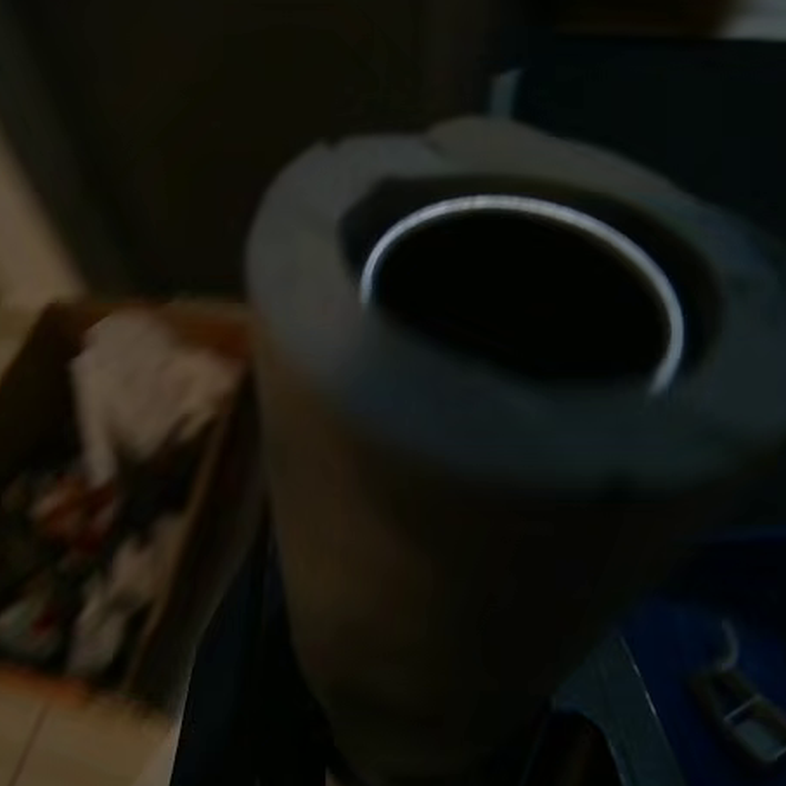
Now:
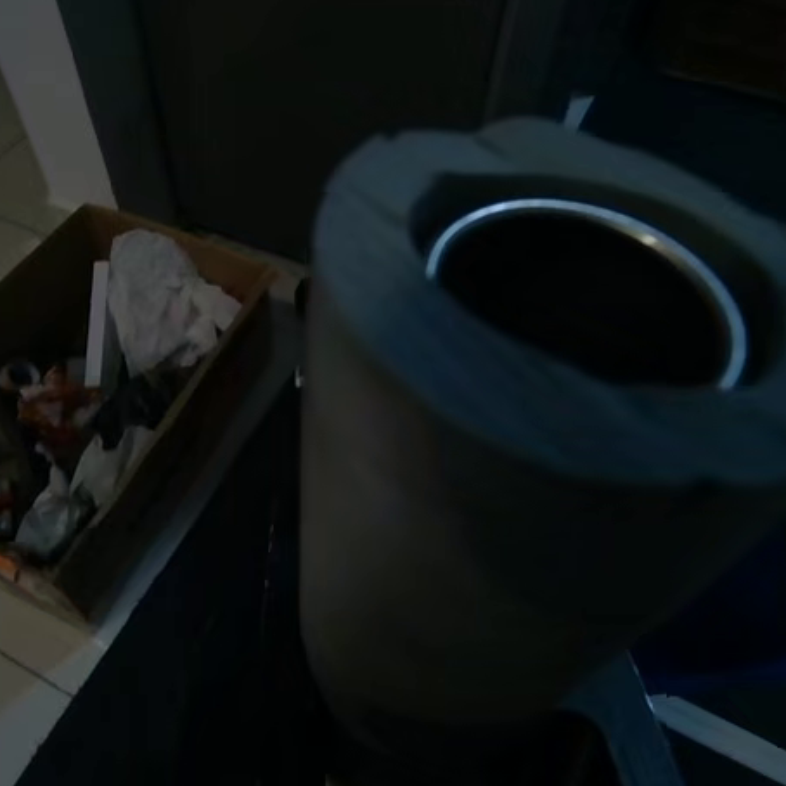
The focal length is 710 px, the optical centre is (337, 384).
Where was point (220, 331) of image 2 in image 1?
[221, 395]
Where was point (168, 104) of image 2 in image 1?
[109, 182]
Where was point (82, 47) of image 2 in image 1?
[14, 150]
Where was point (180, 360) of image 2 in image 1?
[183, 435]
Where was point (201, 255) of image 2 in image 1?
[180, 325]
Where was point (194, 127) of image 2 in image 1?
[140, 198]
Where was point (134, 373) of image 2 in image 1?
[141, 459]
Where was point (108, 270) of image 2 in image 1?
[90, 364]
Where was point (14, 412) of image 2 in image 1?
[30, 530]
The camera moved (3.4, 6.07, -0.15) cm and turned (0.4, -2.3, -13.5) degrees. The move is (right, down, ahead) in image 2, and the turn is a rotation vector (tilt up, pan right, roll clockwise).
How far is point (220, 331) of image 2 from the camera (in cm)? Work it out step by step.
In image 1: (221, 395)
Lens distortion: small
Without the rotation = (221, 395) rotated by (-0.4, 2.3, 13.5) degrees = (250, 376)
Shift in y = 376 − 331 = 45 px
Pixels from centre = 376 − 384 = -8 px
Depth = (focal length × move down − pixels from centre × move ahead) ÷ shift = (710 × 6.07 − (-8) × (-0.15)) ÷ 45 = (4309.7 − 1.2) ÷ 45 = 4308.5 ÷ 45 = 95.7 cm
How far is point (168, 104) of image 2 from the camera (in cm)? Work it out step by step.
In image 1: (109, 182)
Lens distortion: small
Without the rotation = (109, 182) rotated by (-0.4, 2.3, 13.5) degrees = (192, 146)
Shift in y = 146 − 104 = 42 px
Pixels from centre = 146 − 384 = -238 px
Depth = (focal length × move down − pixels from centre × move ahead) ÷ shift = (710 × 6.07 − (-238) × (-0.15)) ÷ 42 = (4309.7 − 35.7) ÷ 42 = 4274 ÷ 42 = 101.8 cm
